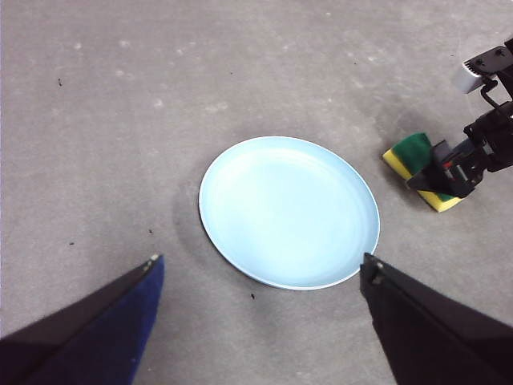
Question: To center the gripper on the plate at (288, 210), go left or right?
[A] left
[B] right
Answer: [B] right

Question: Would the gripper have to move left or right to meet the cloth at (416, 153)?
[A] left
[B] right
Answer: [B] right

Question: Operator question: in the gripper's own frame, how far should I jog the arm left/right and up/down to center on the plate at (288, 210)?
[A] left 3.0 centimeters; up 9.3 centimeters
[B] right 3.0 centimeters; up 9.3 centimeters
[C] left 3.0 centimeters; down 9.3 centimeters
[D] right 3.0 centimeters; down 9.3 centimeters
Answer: [D] right 3.0 centimeters; down 9.3 centimeters

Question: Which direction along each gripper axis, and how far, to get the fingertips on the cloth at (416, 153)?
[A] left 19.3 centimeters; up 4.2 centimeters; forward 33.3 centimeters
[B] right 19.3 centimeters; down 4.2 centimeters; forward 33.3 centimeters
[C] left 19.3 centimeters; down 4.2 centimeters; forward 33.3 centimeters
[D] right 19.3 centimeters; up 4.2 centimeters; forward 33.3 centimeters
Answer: [B] right 19.3 centimeters; down 4.2 centimeters; forward 33.3 centimeters

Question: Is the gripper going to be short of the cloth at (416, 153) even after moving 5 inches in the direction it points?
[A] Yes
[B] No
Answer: [A] Yes

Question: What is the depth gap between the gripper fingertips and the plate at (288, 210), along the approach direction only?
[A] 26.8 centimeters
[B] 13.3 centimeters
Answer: [A] 26.8 centimeters

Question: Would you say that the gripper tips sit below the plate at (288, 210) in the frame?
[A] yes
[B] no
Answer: [A] yes

